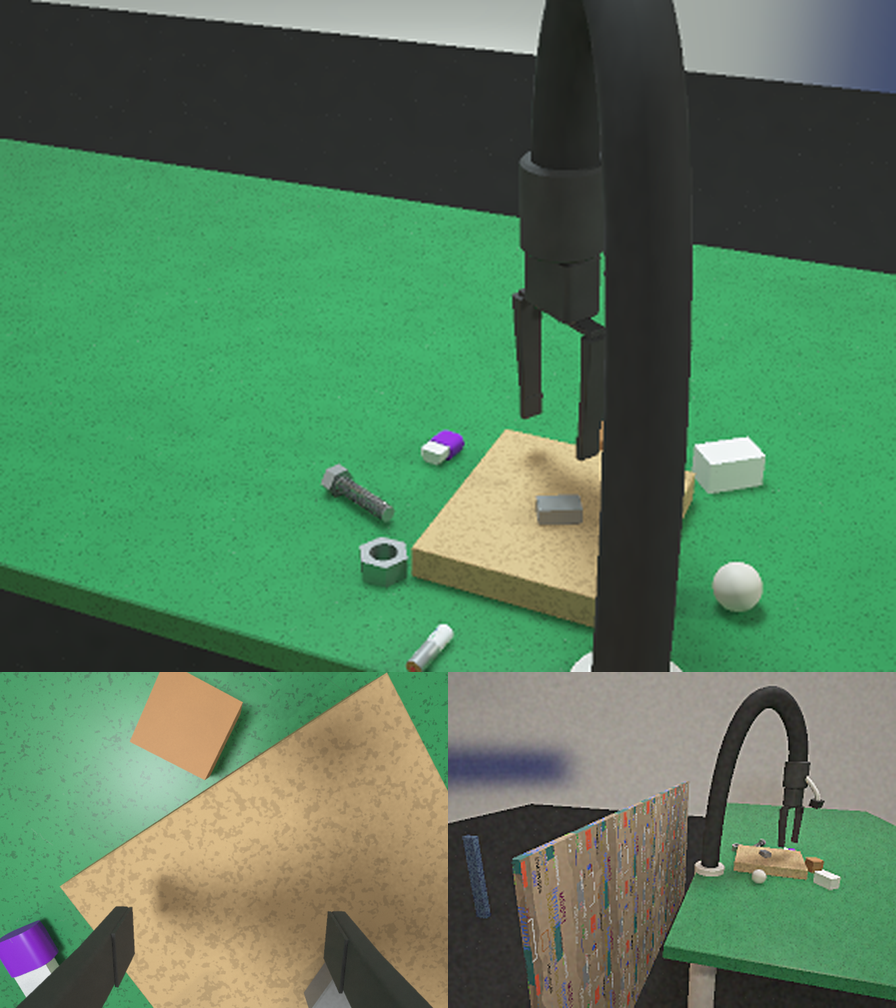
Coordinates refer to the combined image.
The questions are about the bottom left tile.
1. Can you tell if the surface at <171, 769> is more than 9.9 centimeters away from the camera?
yep
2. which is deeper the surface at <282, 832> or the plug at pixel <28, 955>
the plug at pixel <28, 955>
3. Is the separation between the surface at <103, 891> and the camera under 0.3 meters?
yep
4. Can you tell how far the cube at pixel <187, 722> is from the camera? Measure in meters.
0.157 meters
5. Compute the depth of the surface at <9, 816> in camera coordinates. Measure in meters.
0.205 meters
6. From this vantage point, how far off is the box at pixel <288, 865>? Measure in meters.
0.177 meters
